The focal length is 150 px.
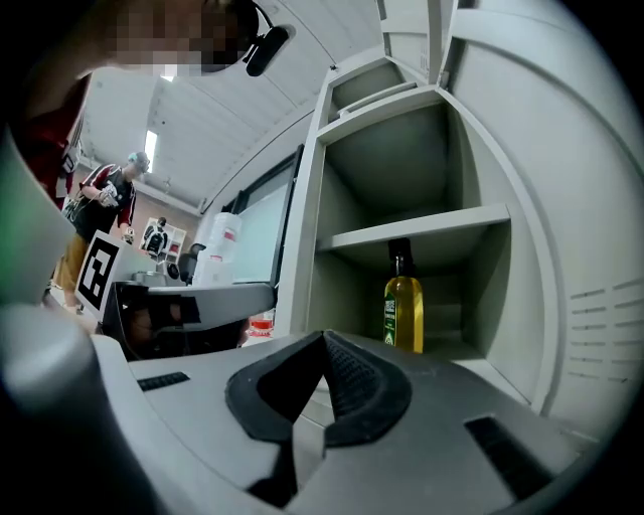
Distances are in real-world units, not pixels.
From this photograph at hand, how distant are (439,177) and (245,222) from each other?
2549mm

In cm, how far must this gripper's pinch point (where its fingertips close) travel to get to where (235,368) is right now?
6.3

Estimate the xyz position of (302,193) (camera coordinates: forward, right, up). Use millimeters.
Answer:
(229, -36, 99)

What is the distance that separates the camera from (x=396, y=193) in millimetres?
442

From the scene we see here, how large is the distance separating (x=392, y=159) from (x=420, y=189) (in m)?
0.159

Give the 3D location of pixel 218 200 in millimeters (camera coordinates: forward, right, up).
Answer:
(3125, -2575, 1340)

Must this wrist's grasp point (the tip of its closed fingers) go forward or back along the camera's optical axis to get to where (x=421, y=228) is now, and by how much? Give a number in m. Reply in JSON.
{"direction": "forward", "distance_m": 0.062}

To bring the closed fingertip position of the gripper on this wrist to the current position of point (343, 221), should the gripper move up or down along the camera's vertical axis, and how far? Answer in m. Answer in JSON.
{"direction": "up", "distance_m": 0.138}

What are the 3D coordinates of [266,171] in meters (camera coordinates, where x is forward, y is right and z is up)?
(2.344, -1.026, 1.467)

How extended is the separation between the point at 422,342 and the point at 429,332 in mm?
298

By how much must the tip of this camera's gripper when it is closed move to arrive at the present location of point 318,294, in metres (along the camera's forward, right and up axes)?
(0.155, -0.005, -0.014)

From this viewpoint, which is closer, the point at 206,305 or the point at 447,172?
the point at 206,305

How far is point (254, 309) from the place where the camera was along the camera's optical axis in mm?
115

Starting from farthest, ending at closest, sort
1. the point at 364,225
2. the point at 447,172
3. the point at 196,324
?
the point at 364,225 → the point at 447,172 → the point at 196,324

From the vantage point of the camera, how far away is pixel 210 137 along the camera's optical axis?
5.884 feet

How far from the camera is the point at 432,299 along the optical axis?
39.9 centimetres

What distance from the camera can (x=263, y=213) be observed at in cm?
198.6

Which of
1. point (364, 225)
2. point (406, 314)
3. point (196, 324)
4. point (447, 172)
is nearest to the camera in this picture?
point (196, 324)

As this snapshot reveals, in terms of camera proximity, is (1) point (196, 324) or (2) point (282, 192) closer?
(1) point (196, 324)

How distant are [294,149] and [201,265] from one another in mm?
1939

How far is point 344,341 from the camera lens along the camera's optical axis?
0.091 meters

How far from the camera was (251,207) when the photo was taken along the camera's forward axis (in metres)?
2.325

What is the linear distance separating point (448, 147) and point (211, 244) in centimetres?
160.2

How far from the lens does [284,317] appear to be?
0.176 meters

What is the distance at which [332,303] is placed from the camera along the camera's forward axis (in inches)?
11.70

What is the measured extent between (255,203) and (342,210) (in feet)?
7.717

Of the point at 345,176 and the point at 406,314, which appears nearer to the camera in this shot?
the point at 406,314
